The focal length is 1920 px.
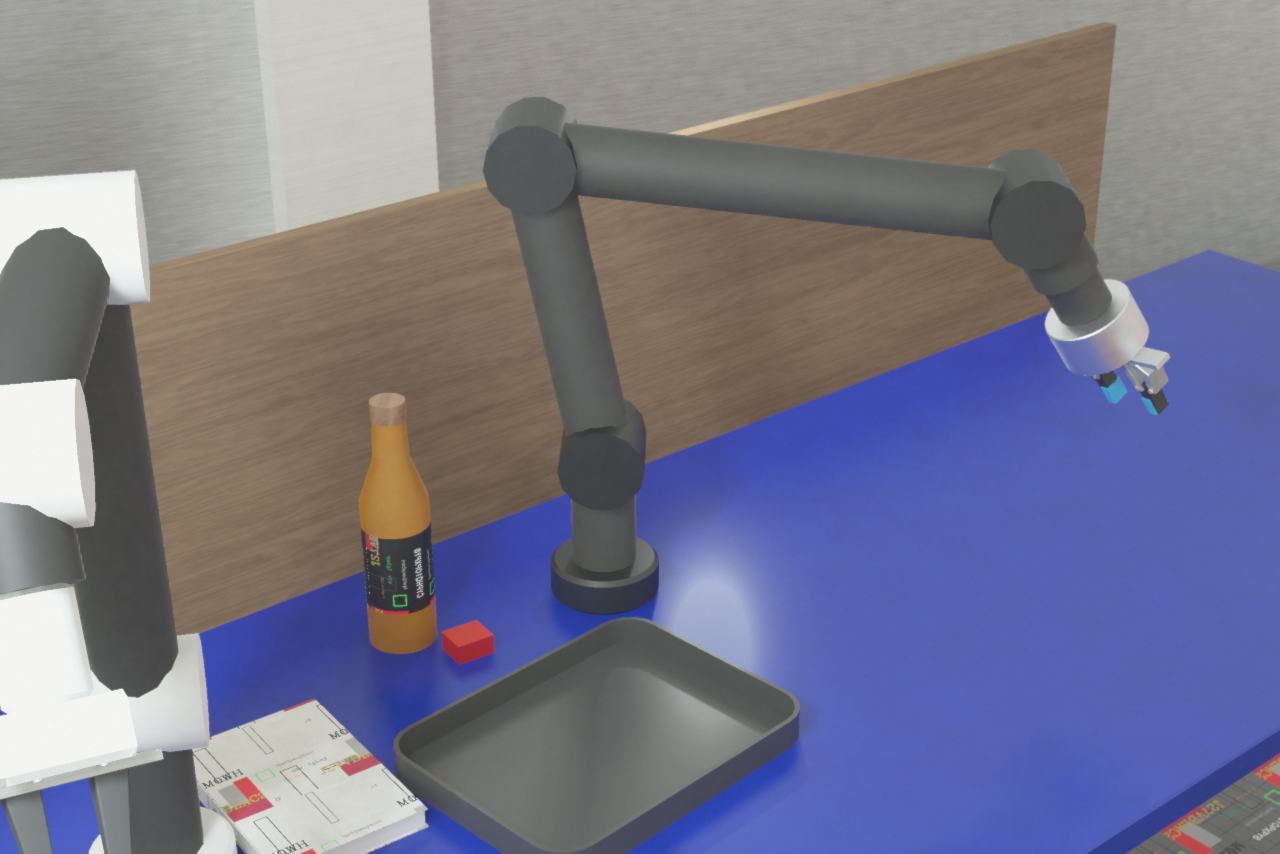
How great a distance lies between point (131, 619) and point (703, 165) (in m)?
0.593

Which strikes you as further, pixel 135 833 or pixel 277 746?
pixel 277 746

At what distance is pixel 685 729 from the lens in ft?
5.146

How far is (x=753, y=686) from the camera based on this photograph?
160.0cm

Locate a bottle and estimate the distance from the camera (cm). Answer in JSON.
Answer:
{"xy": [396, 537], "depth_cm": 162.8}

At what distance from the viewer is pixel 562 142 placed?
154.8 cm

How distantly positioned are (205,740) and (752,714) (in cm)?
47.5

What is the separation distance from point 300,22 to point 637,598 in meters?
1.879

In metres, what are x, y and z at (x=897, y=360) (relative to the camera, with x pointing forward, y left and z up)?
(2.531, -0.340, 0.088)

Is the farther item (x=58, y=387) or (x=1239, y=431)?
(x=1239, y=431)

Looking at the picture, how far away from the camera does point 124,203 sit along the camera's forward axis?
3.663 feet

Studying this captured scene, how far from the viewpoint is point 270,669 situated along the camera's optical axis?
165.8 centimetres

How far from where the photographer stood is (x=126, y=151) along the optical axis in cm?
358.0

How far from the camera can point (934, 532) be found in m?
1.870

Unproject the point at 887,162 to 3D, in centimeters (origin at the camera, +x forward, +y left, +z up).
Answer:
(156.0, -20.1, 21.5)

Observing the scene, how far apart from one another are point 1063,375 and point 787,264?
361 mm

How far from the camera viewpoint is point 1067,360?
1.634 metres

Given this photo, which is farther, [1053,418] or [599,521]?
[1053,418]

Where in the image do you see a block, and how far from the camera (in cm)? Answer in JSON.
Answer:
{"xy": [468, 642], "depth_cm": 166.2}
